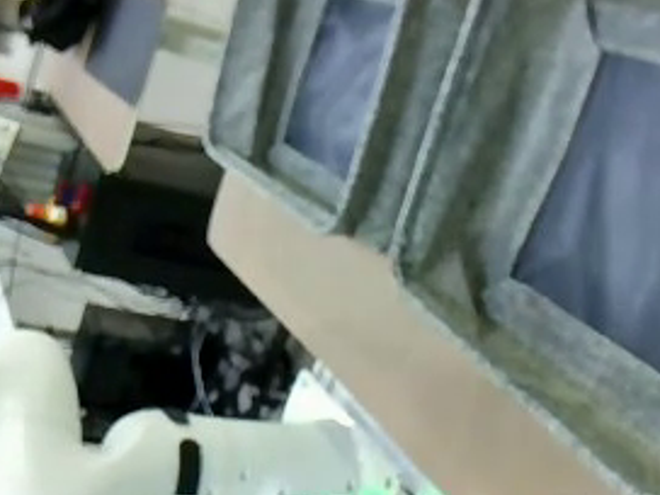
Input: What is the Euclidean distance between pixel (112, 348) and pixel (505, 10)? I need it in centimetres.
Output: 255.2 centimetres.
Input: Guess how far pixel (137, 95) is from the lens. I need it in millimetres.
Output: 1819 millimetres.
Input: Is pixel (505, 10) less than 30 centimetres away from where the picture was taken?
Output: No.
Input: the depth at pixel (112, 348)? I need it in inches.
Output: 114.1 inches.
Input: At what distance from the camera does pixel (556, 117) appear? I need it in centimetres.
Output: 55.3 centimetres.
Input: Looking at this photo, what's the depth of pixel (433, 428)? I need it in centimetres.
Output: 61.5 centimetres.
